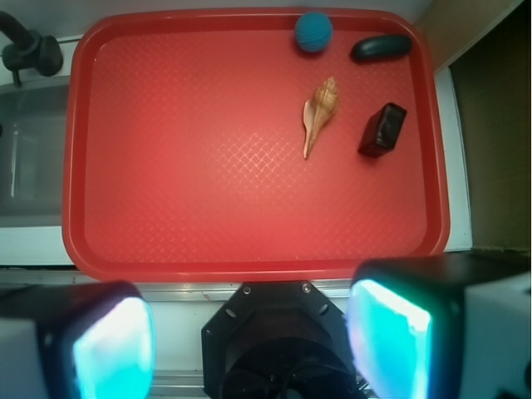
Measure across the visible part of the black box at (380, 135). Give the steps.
Actual span ≈ 5.7 cm
Opposite edges: (372, 157), (393, 103)
Apparent span = √((393 - 372)² + (157 - 103)²) = 58 px
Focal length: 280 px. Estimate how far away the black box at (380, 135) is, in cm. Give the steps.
Distance = focal length · actual span / apparent span = 280 · 5.7 / 58 = 27.5 cm
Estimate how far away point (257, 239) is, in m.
0.288
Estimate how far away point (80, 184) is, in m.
0.286
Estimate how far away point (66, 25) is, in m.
0.300
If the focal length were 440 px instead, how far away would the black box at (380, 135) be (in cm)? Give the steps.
Distance = focal length · actual span / apparent span = 440 · 5.7 / 58 = 43.2 cm
